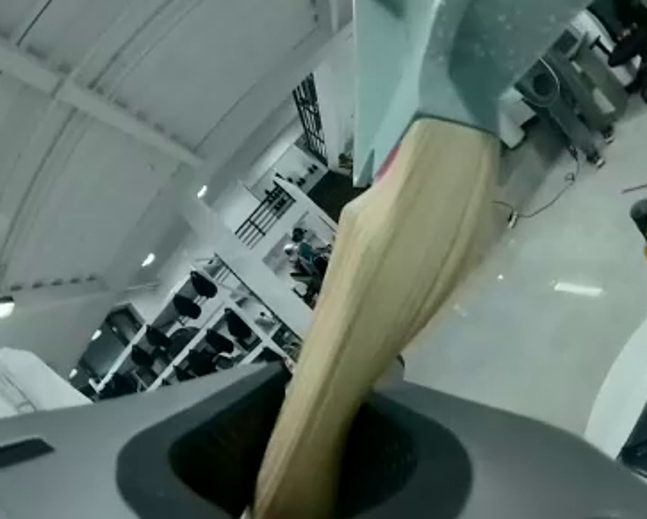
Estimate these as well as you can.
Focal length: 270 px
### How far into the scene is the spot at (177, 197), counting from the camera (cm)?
Its depth is about 244.1 centimeters.

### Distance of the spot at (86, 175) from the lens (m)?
The camera is 1.550 meters from the spot at (86, 175).

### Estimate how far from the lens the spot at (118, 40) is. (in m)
1.000 meters, roughly.

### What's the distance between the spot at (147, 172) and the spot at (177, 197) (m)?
Best guess: 0.408 meters.

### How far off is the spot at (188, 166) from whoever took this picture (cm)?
Somewhere near 239.2 centimeters.

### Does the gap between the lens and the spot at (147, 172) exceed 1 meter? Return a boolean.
true

